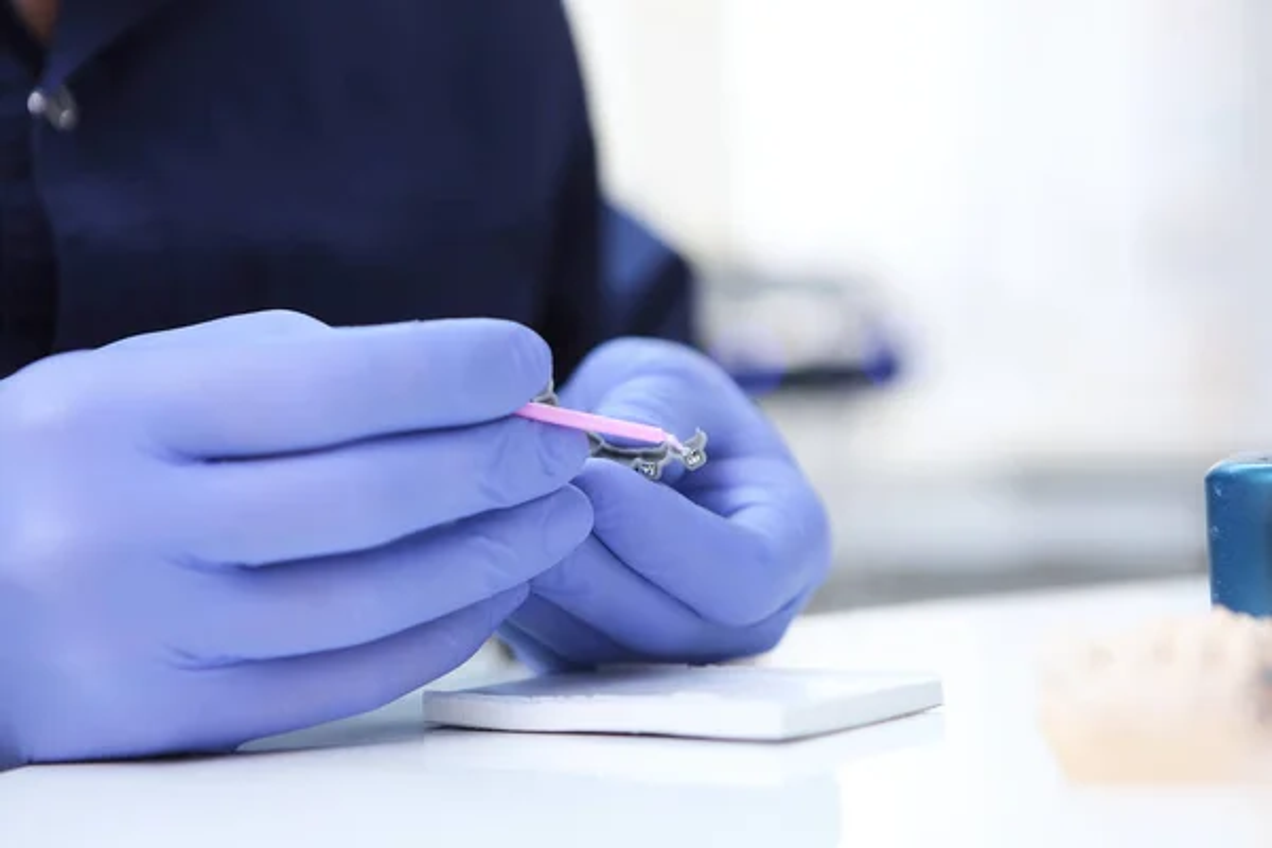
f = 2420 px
(1) Camera distance of the pink applicator brush seen at (598,425)?
Solution: 49.4cm
